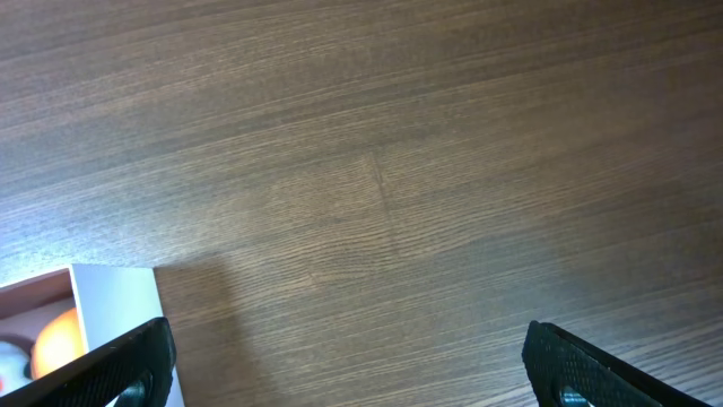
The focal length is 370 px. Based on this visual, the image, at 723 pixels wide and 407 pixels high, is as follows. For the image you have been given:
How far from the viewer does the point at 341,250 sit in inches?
12.25

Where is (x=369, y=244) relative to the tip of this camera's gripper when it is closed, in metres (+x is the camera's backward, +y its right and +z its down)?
(-0.217, 0.010, 0.001)

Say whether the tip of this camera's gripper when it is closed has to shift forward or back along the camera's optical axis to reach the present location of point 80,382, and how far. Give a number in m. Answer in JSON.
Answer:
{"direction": "back", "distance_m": 0.032}

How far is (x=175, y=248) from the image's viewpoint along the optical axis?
311 millimetres

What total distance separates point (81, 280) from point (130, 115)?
0.583 feet

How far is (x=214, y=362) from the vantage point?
29.1 cm

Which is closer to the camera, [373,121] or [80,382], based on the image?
[80,382]

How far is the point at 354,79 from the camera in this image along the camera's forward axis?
34.6 cm

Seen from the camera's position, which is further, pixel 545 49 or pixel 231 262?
pixel 545 49

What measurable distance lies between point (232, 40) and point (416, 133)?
201 millimetres

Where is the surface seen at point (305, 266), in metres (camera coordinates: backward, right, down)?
(-0.308, -0.044, 0.054)

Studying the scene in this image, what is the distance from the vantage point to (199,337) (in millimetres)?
295

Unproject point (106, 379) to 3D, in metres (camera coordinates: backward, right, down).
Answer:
(-0.069, -0.048, 0.034)

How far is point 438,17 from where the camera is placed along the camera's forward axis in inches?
14.24

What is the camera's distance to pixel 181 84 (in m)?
0.344

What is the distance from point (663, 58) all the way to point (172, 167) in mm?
477

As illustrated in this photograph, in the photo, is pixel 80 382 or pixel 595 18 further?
pixel 595 18

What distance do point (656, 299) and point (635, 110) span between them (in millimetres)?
172

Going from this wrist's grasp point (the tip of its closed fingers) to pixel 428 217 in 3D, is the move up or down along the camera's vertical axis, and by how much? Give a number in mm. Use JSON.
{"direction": "up", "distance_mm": 22}

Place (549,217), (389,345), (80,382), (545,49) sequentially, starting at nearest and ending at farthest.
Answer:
(80,382)
(389,345)
(549,217)
(545,49)

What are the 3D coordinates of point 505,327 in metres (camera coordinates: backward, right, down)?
(-0.298, 0.121, 0.102)

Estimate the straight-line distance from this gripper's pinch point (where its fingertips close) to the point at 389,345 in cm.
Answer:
21.7

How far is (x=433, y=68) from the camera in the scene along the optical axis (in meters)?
0.349

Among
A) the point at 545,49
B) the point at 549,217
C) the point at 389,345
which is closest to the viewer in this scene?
the point at 389,345

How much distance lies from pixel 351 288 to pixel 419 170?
11.9 centimetres

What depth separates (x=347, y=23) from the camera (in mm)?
360

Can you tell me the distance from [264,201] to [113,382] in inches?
10.01
